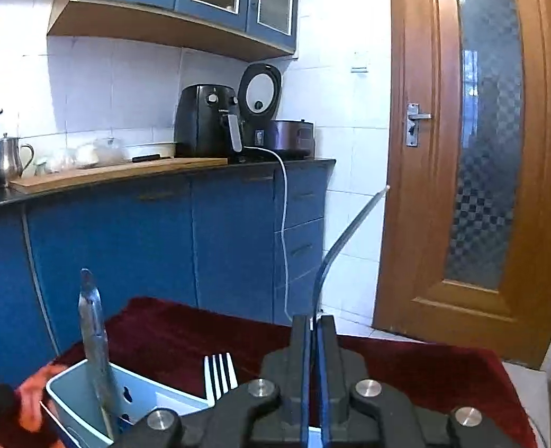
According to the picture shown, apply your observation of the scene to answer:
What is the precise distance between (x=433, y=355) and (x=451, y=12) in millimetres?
1298

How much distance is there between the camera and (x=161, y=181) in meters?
0.794

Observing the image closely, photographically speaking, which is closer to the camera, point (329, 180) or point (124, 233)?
point (124, 233)

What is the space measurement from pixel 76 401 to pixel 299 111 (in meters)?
1.514

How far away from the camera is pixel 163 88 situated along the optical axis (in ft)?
4.134

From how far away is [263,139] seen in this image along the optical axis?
4.417 feet

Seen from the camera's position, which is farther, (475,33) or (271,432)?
(475,33)

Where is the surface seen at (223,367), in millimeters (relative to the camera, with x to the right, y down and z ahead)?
(-35, 89, 188)

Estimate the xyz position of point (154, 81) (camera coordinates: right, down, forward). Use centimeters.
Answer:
(-52.3, -60.1, 121.5)

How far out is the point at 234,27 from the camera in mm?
1111

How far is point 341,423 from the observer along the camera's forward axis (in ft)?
0.207

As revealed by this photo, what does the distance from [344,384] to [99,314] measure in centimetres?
20.2

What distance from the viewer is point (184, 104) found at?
3.737 feet

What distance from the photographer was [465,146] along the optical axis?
1.072 metres

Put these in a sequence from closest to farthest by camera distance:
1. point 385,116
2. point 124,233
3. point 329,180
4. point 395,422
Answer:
point 395,422 < point 124,233 < point 385,116 < point 329,180

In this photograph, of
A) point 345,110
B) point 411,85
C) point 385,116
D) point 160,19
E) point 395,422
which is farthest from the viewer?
point 345,110

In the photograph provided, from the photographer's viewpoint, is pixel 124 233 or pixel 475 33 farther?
pixel 475 33

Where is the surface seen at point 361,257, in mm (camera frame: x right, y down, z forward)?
(396, 153, 1463)

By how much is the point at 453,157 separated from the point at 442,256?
0.412 m

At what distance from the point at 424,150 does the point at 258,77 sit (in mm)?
803

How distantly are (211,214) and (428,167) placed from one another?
849mm

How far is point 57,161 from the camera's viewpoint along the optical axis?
0.812 m

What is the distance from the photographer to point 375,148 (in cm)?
132.7
